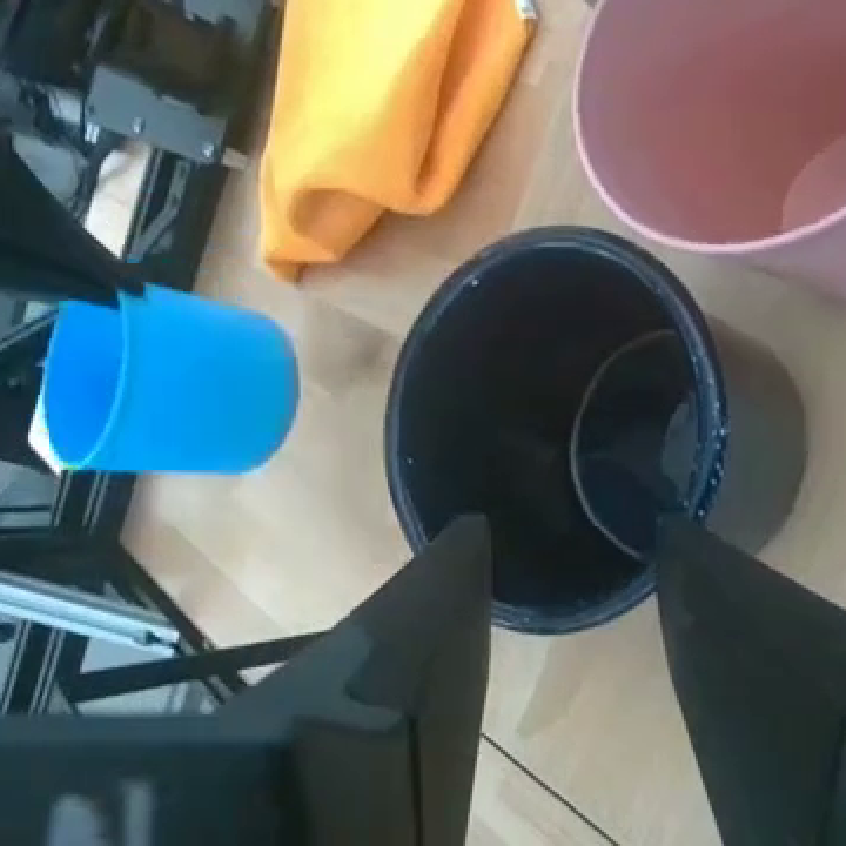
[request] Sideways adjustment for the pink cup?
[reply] Estimate: 6.7 cm to the right.
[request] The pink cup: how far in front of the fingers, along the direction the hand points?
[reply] Around 14.6 cm forward.
